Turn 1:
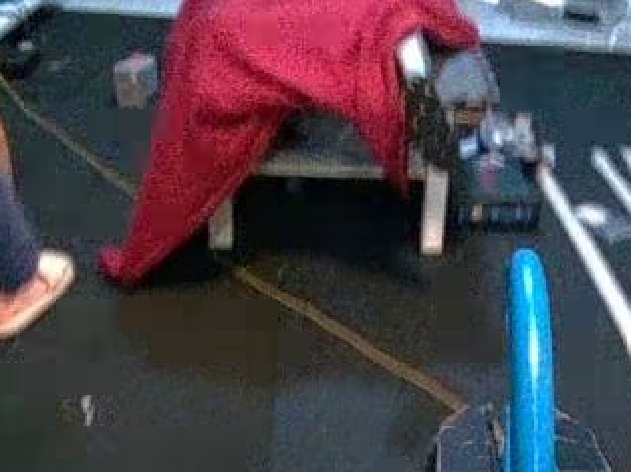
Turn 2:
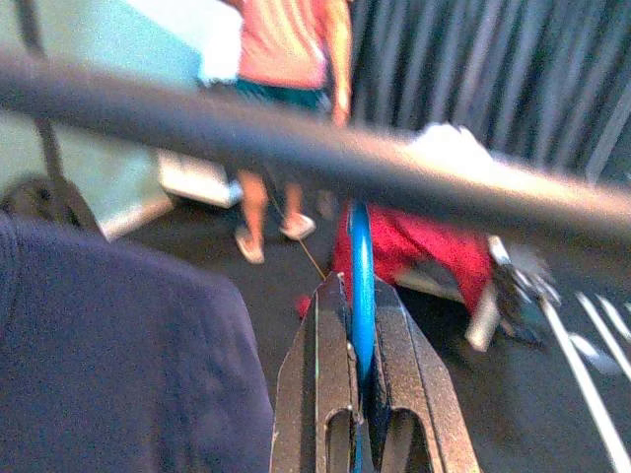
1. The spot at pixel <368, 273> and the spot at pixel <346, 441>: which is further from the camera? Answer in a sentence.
That's the spot at pixel <368, 273>.
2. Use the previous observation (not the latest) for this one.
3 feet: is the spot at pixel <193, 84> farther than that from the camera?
Yes
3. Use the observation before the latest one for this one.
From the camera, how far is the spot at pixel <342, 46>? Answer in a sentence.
I'd estimate 5 feet.
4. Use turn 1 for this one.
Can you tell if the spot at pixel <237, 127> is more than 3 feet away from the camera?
Yes
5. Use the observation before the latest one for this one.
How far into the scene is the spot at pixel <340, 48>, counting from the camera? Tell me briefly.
4 feet from the camera.
